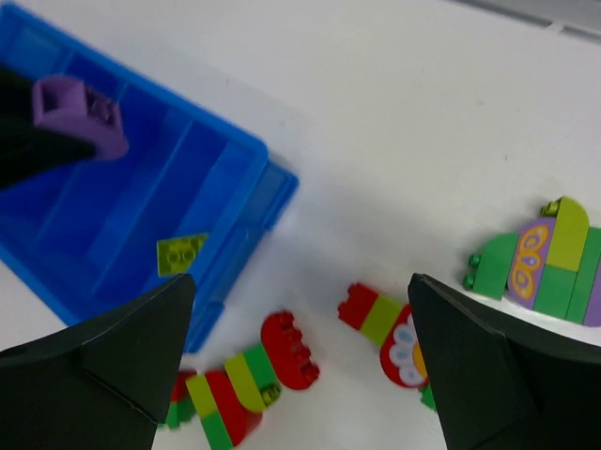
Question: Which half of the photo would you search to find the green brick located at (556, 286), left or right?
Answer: right

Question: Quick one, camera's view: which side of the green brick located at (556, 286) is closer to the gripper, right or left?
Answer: left

